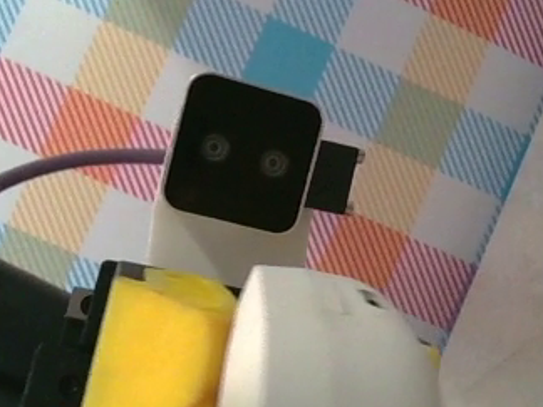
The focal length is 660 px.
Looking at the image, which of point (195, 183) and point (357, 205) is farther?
point (357, 205)

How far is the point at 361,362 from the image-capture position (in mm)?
81

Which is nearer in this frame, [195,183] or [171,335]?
[171,335]

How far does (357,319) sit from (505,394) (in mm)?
523

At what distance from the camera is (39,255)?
0.77 metres

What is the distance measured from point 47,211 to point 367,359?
74.3 centimetres

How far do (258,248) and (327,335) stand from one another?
0.12m

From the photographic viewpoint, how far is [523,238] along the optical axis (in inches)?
25.42

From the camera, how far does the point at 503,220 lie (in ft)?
2.36

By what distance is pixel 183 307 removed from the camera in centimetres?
10.9

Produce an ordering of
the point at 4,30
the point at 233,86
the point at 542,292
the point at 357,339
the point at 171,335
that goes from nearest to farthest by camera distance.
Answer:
the point at 357,339 < the point at 171,335 < the point at 233,86 < the point at 542,292 < the point at 4,30

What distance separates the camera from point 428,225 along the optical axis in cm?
79.0

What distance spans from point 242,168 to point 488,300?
542 mm

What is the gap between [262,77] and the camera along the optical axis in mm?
788

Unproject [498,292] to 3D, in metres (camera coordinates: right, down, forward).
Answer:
(0.229, 0.090, 0.650)

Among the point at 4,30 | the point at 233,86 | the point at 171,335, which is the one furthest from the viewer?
the point at 4,30

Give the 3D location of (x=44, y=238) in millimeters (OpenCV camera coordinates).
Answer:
(-260, 41, 773)

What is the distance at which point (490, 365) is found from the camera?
60.3cm

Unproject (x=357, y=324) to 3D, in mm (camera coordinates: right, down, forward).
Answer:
(11, 16, 86)

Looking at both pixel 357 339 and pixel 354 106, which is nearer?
pixel 357 339

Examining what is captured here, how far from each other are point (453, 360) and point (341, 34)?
1.318 feet

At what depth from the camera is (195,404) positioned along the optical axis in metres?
0.10

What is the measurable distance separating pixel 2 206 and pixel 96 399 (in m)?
0.71
